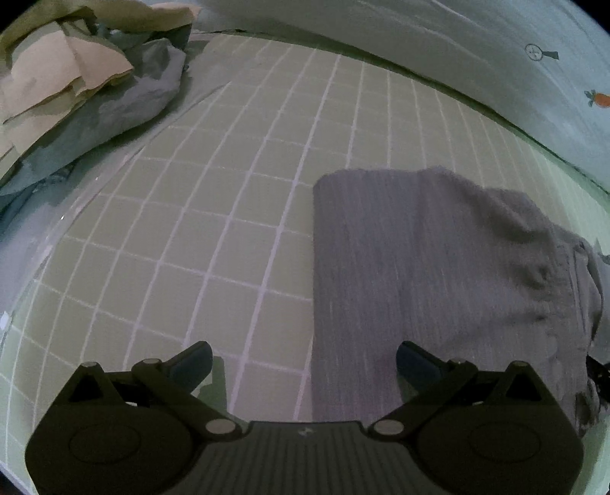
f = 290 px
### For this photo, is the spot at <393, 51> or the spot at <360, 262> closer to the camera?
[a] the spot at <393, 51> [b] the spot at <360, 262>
[b] the spot at <360, 262>

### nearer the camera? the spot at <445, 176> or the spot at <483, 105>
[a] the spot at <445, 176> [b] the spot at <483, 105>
[a] the spot at <445, 176>

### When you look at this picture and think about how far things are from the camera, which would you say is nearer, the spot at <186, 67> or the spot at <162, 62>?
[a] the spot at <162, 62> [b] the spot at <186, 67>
[a] the spot at <162, 62>

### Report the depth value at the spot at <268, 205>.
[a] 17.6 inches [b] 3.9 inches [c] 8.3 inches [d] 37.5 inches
[c] 8.3 inches

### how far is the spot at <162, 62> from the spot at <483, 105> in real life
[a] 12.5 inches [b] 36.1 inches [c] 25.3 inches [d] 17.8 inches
[d] 17.8 inches

